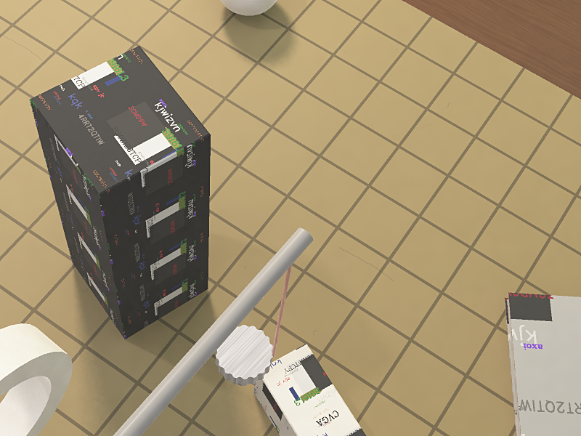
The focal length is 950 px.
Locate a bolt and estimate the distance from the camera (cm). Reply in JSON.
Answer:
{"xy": [245, 356], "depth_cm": 47.2}

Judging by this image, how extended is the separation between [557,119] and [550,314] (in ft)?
0.599

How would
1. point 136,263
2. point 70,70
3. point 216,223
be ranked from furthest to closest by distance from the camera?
point 70,70
point 216,223
point 136,263

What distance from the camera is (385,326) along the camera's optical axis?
68.0cm

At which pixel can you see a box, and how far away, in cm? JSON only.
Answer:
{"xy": [129, 187], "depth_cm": 49.9}

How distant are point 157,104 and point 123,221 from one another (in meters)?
0.067

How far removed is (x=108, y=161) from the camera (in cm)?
49.6

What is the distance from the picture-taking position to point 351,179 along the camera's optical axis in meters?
0.738

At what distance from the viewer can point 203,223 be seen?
59.1 centimetres

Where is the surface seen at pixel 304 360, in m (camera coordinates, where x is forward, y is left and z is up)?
(0.615, -0.009, -0.092)

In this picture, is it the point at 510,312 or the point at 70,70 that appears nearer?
the point at 510,312

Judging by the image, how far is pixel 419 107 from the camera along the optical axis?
0.777m

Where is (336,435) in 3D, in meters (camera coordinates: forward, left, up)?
(0.593, -0.029, -0.135)

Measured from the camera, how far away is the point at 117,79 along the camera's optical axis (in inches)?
20.54

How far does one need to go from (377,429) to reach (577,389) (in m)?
0.142

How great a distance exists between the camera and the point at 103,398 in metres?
0.637

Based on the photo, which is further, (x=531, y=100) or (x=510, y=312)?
(x=531, y=100)

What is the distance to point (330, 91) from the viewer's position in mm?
777

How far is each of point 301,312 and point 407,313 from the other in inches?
3.05
